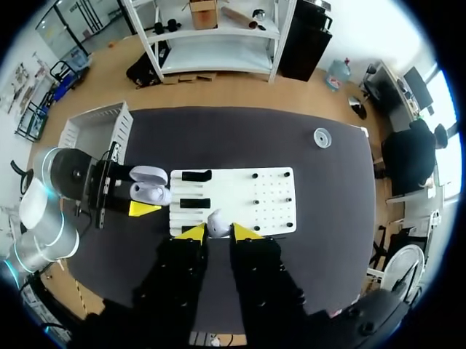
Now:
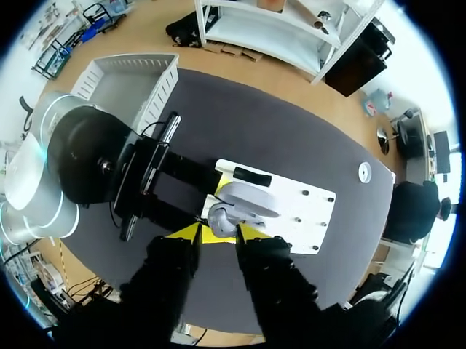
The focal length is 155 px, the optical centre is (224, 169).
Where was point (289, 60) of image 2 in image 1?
[241, 68]
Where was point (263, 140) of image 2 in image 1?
[203, 145]
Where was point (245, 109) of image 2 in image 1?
[184, 126]
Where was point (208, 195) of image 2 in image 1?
[171, 203]
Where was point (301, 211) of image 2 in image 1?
[256, 193]
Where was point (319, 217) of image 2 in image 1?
[280, 194]
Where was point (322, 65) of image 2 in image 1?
[272, 60]
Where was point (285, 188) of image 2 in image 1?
[230, 177]
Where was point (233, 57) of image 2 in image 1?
[190, 83]
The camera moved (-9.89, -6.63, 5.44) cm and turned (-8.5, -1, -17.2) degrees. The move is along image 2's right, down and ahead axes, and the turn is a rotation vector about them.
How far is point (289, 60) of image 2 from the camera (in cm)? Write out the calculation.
Same point in image 1: (241, 68)
Lens distortion: too large to triangulate
Depth ≈ 100.9 cm
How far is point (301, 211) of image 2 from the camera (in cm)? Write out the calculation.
Same point in image 1: (256, 193)
Lens distortion: too large to triangulate
Depth ≈ 29.7 cm
